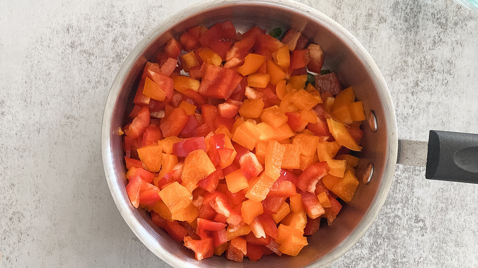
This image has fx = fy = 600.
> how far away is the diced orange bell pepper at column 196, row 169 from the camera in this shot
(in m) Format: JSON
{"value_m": 0.371}
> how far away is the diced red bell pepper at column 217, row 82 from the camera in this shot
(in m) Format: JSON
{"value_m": 0.393}
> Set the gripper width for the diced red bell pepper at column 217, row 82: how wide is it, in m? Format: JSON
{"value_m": 0.025}
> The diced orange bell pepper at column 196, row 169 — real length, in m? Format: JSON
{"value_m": 0.025}
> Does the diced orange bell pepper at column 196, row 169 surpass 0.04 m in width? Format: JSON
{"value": false}
